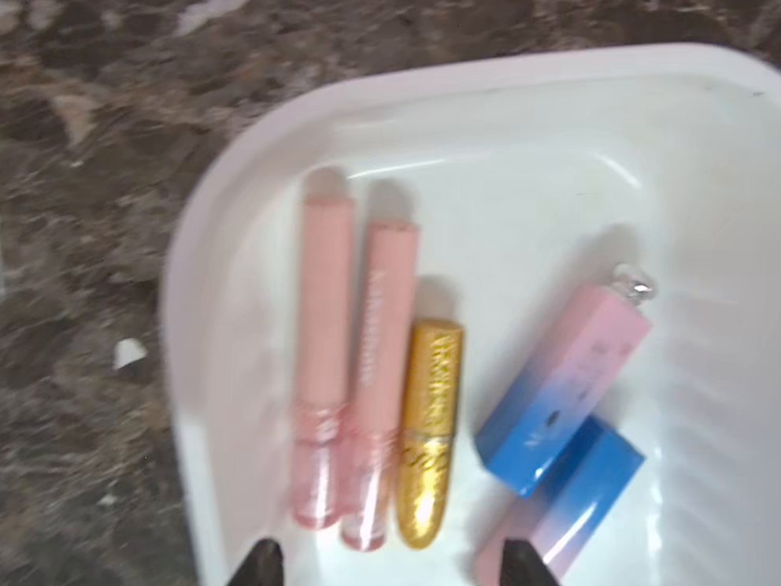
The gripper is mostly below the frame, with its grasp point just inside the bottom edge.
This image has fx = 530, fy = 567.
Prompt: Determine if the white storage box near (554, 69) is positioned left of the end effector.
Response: No

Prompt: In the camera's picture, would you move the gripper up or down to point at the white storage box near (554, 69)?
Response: Up

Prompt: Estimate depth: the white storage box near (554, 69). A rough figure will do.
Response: About 4 in

